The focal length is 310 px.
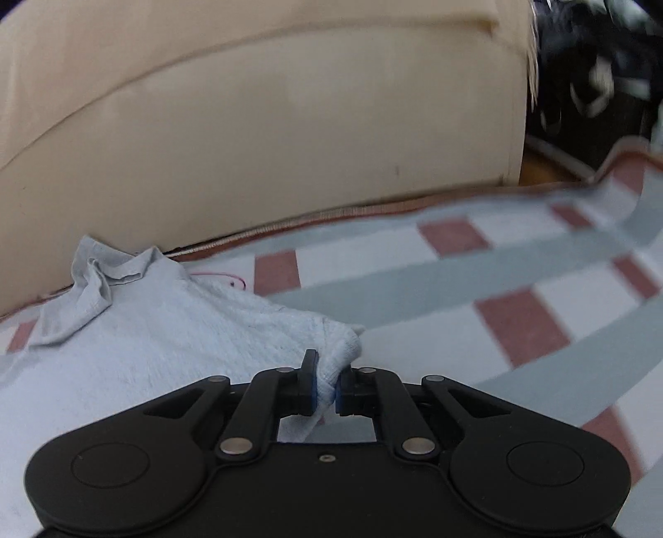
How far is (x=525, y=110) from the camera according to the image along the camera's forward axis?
331 mm

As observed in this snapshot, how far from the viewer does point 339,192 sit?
14.54 inches

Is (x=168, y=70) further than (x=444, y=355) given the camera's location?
Yes

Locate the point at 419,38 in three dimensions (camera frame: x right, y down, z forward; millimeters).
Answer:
(111, -287, 261)

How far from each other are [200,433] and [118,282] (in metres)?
0.329

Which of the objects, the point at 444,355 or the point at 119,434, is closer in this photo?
the point at 119,434

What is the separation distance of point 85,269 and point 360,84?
0.421m

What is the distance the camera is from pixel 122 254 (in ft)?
1.114

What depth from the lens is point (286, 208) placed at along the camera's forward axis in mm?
369

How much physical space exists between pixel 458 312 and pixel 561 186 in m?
0.370

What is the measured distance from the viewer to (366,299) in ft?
0.806

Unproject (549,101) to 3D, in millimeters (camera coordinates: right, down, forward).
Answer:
(418, -342, 380)

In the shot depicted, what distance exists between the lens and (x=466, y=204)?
0.348 metres

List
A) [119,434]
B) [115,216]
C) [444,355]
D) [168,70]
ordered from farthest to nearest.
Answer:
[115,216] → [168,70] → [444,355] → [119,434]

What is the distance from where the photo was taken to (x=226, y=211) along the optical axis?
1.158 feet

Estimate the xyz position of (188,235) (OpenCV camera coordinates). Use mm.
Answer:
(-173, -62, 358)

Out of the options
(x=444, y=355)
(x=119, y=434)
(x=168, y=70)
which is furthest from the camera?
(x=168, y=70)

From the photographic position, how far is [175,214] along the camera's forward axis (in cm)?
33.9

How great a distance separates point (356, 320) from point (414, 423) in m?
0.165

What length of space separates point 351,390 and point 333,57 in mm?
329

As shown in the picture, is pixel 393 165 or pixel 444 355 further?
pixel 393 165

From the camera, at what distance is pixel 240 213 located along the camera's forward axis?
0.358m

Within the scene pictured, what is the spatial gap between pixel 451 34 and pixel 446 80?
0.066 meters
